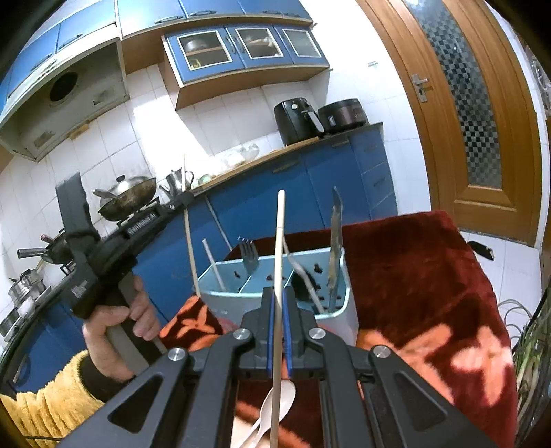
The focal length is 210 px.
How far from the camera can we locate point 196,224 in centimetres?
72.2

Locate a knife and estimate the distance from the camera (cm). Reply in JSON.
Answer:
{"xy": [335, 238], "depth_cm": 19.9}

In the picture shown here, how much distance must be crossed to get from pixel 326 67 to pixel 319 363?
170.4cm

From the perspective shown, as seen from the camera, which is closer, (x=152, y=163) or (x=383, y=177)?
(x=152, y=163)

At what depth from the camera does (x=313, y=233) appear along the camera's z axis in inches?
20.17

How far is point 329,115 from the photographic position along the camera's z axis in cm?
117.3

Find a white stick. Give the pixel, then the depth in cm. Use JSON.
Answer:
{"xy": [214, 265], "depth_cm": 29.3}

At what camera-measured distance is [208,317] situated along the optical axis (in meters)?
0.38

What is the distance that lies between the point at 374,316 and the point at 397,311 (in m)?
0.03

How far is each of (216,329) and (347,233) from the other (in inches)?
13.22

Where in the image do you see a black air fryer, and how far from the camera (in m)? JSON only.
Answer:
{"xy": [296, 119], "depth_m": 1.064}

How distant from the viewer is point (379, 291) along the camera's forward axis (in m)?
0.27

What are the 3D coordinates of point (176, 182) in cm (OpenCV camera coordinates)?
(-53.0, -30.4, 100.6)

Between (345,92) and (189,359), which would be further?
(345,92)

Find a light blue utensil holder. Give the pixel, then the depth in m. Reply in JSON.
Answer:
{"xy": [346, 312], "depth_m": 0.186}

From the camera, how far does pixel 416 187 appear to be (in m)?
1.21

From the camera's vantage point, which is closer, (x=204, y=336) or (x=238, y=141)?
(x=204, y=336)

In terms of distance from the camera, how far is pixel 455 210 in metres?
1.01

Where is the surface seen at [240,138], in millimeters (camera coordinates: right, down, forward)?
(-227, -645, 1235)

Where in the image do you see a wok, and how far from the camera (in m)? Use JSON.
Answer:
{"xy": [129, 198], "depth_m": 0.682}

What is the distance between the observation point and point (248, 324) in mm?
88

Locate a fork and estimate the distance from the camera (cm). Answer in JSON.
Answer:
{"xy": [250, 257], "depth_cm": 25.7}

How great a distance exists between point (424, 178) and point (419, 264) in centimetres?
123.5
